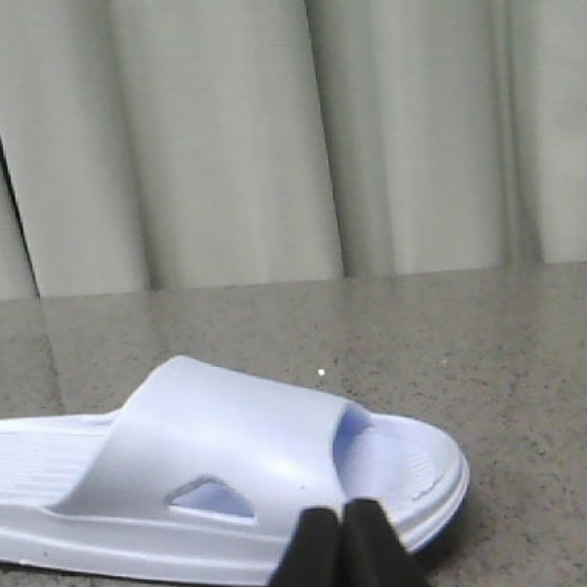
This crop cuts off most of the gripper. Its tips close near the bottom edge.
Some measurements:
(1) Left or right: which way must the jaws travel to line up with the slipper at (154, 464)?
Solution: Pretty sure it's left.
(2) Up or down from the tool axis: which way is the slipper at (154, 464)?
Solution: It's down.
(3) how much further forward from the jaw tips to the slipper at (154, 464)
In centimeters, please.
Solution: 13.3 cm along the approach axis.
